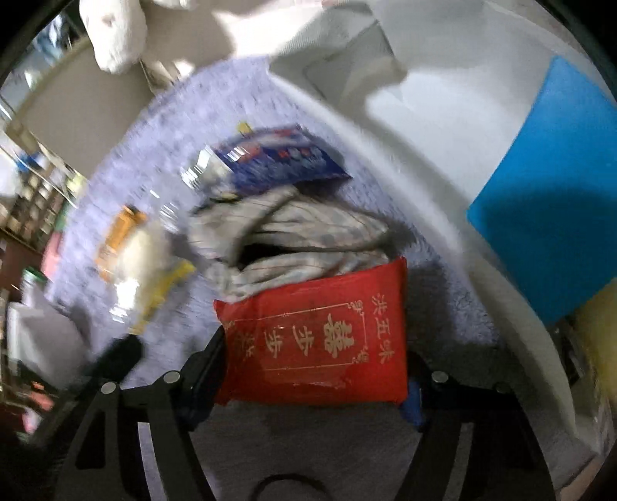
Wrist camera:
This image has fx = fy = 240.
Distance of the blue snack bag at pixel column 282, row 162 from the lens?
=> The depth is 15.2 centimeters.
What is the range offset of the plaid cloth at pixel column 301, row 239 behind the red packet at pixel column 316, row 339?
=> The plaid cloth at pixel column 301, row 239 sits 2.5 centimeters further back.
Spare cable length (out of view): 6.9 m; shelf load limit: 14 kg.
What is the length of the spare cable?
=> The spare cable is 6.9 m long.
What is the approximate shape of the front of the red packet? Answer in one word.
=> Rectangular
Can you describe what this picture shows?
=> A black gripper is at a red packet with Chinese writing on a grey surface, with a folded striped cloth, a blue wrapper and other small items behind it and a white container to the right.
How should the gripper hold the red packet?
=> Gently, by its sides, without crushing it.
